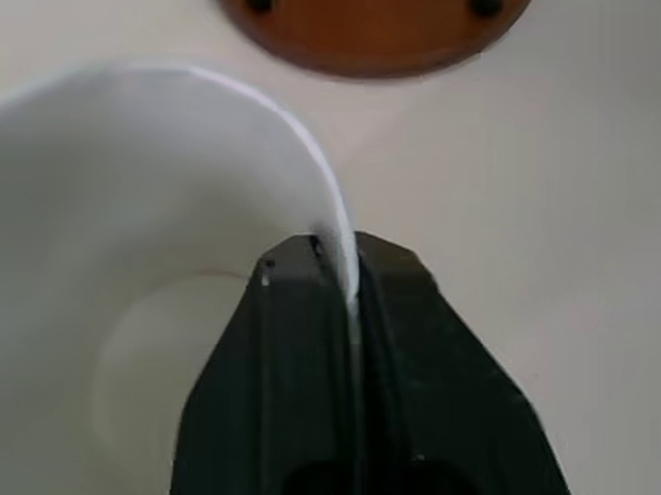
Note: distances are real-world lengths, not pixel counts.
How far would I have to move to get from the point at (208, 414) to the point at (447, 51) in a straight line?
Answer: 17.1cm
If you stretched a string from the point at (128, 219) straight to the point at (494, 384), how long would it be?
Answer: 8.0cm
is the point at (128, 219) further away than 7cm from cam
Answer: yep
How far does the point at (419, 48) sit from the point at (108, 301)?
Answer: 12.3cm
